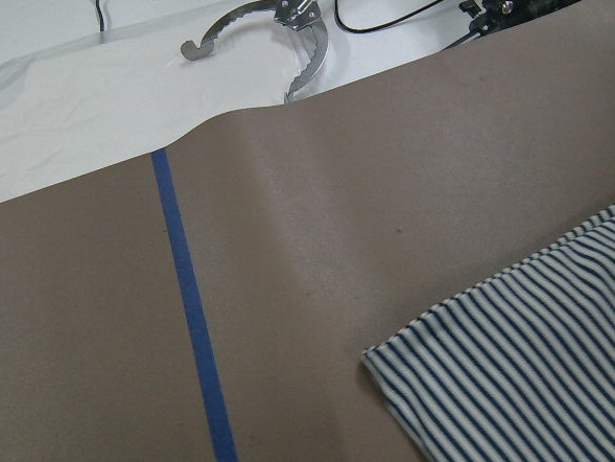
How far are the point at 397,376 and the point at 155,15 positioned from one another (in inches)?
19.67

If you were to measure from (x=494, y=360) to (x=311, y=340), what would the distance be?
0.291ft

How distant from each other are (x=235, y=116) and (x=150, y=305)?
135mm

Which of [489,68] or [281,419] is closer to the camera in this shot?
[281,419]

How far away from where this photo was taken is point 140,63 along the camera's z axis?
51.9 cm

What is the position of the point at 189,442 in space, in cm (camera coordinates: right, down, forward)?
(-5.7, 10.2, 23.4)

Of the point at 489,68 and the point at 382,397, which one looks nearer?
the point at 382,397

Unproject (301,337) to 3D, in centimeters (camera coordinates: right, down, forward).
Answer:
(-0.3, 5.5, 25.1)

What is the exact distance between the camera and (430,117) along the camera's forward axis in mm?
307

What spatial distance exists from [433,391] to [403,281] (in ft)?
0.189

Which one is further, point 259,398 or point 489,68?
point 489,68

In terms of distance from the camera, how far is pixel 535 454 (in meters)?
0.210

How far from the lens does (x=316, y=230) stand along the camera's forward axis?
0.916 feet

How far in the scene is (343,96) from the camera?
1.065 feet

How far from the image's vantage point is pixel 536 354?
22.7cm

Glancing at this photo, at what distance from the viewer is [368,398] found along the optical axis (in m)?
0.233

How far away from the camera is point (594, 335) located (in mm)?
227

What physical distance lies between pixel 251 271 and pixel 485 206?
0.137 metres

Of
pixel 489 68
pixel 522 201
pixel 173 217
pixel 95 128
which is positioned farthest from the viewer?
pixel 95 128

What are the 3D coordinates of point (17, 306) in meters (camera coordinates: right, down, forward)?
(-0.167, 0.044, 0.280)

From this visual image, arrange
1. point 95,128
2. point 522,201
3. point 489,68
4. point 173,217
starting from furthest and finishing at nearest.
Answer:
point 95,128 → point 489,68 → point 173,217 → point 522,201

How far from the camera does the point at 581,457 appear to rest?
0.208 m

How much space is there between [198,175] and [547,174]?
209mm
